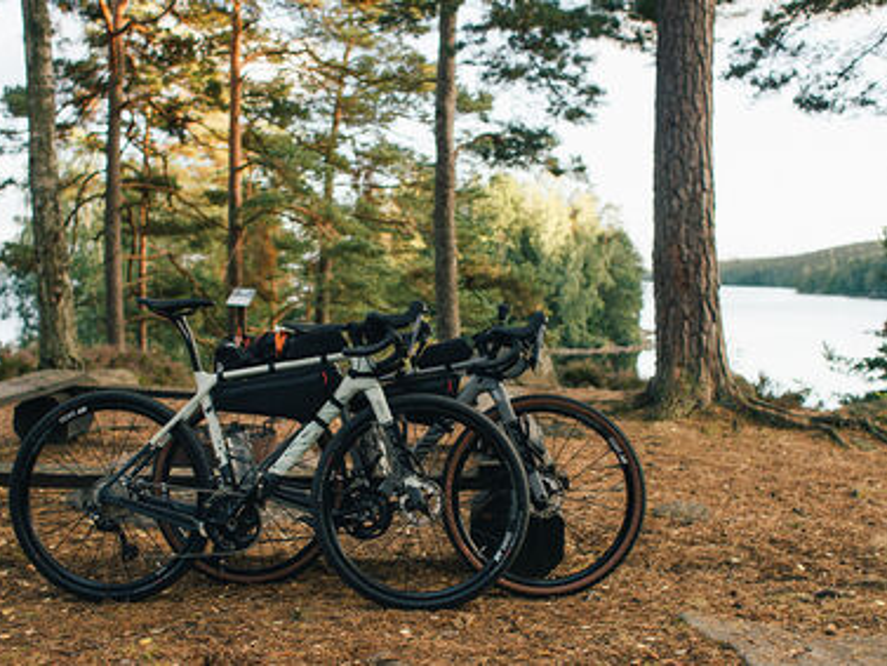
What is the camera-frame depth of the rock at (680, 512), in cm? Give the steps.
Edges: (651, 509), (709, 514)
Physical span across the line of sight ≈ 33.6 cm
Span in pixels = √((709 - 651)² + (514 - 509)²) = 58 px
Focal length ≈ 750 px
Distance from the camera = focal length × physical span / span in pixels = 750 × 33.6 / 58 = 434.5 cm
